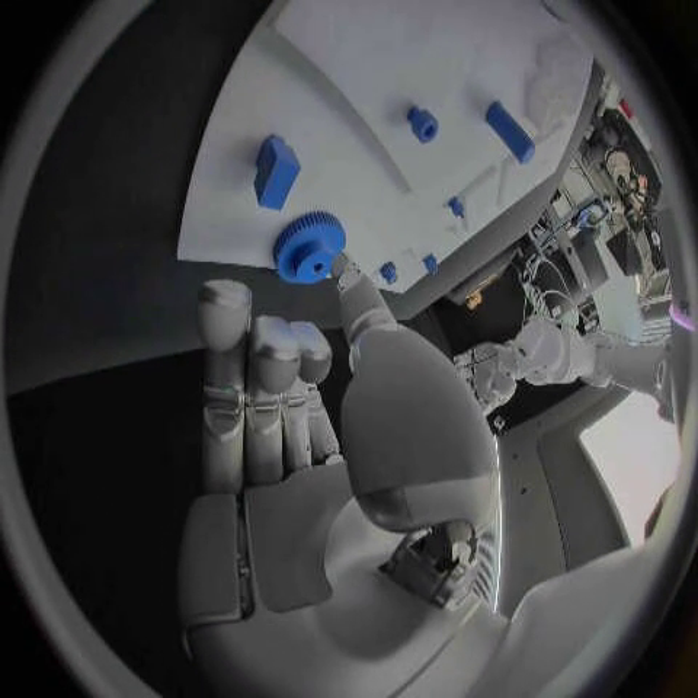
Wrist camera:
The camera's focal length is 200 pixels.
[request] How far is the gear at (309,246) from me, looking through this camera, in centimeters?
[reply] 13.1 centimeters
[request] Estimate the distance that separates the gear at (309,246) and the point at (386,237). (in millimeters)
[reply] 101 millimeters
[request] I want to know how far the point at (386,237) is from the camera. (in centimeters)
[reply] 19.4 centimeters
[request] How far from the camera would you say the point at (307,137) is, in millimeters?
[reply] 78 millimeters
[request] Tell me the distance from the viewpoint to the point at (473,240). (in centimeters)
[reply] 33.2 centimeters
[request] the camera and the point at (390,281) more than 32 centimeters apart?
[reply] Nope
